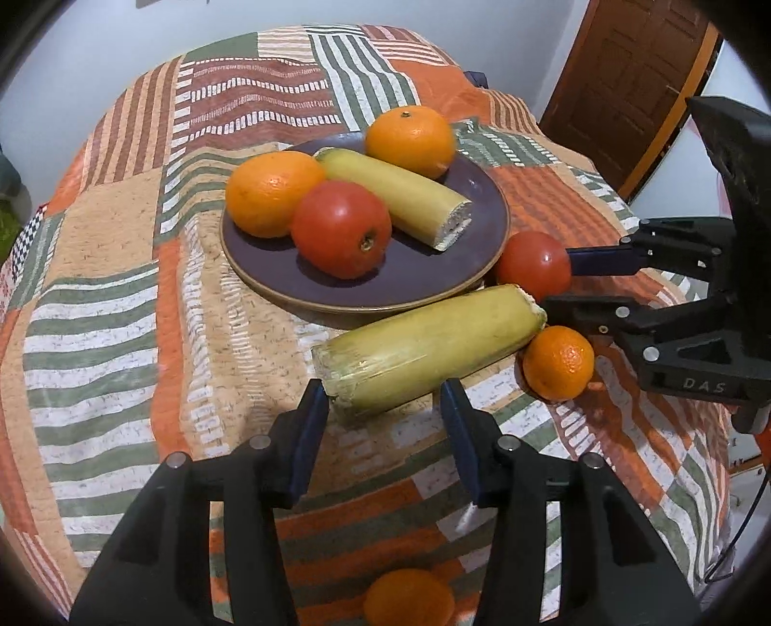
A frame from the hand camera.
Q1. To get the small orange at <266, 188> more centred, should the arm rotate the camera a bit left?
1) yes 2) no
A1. 1

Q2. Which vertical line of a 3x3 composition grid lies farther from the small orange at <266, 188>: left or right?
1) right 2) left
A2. 1

